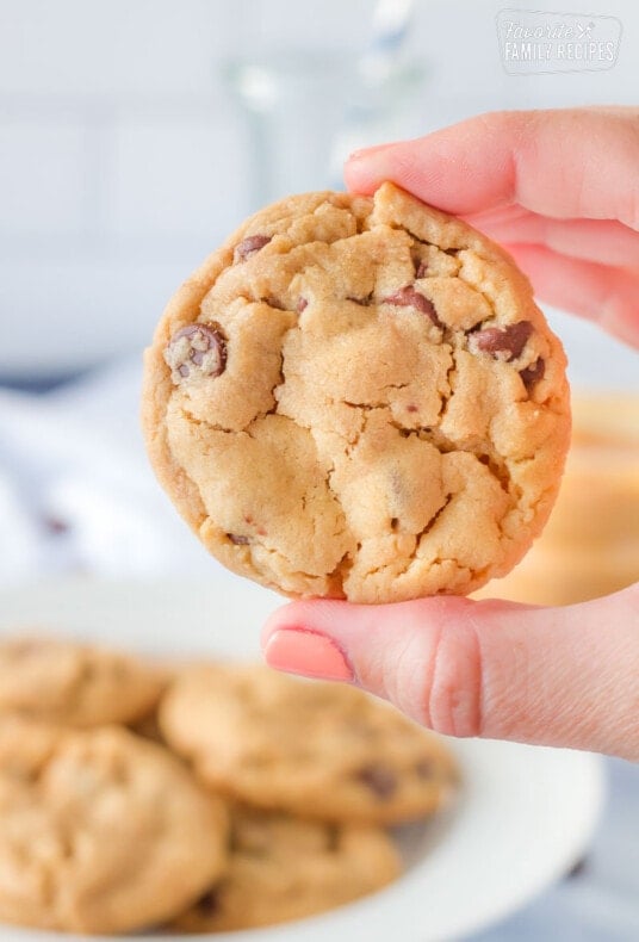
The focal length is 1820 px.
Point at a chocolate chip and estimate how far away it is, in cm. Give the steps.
Location: (501, 340)
Endpoints: (469, 345), (531, 334)
Size in pixels = √((531 − 469)² + (345 − 334)²) = 63 px
Actual size ≈ 1.1 cm
Distance from the camera = focal length × actual size ÷ size in pixels = 1820 × 1.1 ÷ 63 = 31.8 cm
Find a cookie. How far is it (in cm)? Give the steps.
Location: (358, 402)
Endpoints: (168, 309), (554, 495)
Size in pixels = √((554 − 168)² + (495 − 309)²) = 428 px
Actual size ≈ 7.4 cm
Distance from the camera = focal length × actual size ÷ size in pixels = 1820 × 7.4 ÷ 428 = 31.5 cm
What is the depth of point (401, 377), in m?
0.310
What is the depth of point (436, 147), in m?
0.330
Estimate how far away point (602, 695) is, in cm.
30.5
